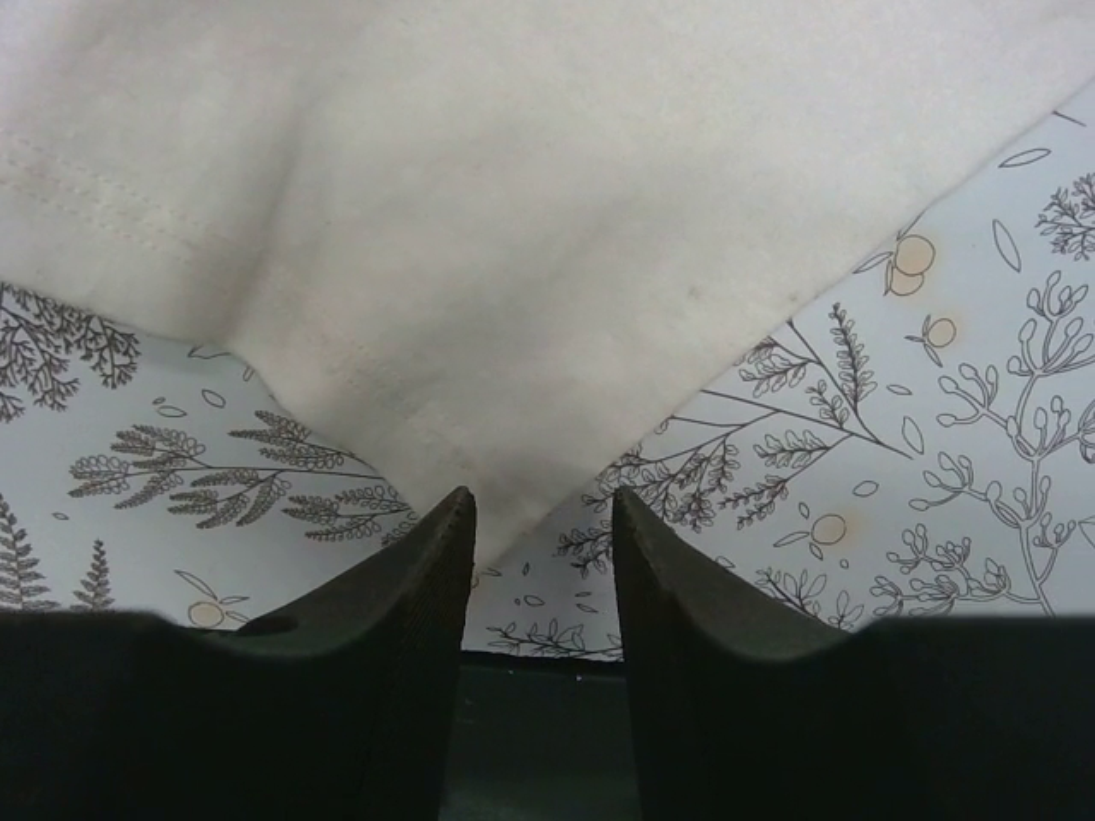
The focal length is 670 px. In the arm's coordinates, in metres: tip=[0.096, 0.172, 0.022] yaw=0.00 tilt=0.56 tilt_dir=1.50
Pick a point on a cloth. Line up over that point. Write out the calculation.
Cloth: pixel (485, 230)
Spot straight below the gripper: (540, 480)
Offset right in the image: about -0.012 m
Offset up in the image: about 0.058 m
Image right, in the arm's axes = (cos(yaw), sin(yaw)) = (cos(0.00), sin(0.00)) = (1.000, 0.000)
Image up, in the arm's axes = (-sin(yaw), cos(yaw)) = (0.000, 1.000)
Move = offset right * image right + offset up * image up = -0.012 * (1.000, 0.000) + 0.058 * (0.000, 1.000) = (-0.012, 0.058) m
Target = tip + move = (0.096, 0.172) + (-0.012, 0.058) = (0.084, 0.230) m
Distance to move = sqrt((-0.012)^2 + 0.058^2) = 0.059 m
Lined up to begin with (within 0.02 m)? 0.059 >= 0.02, so no
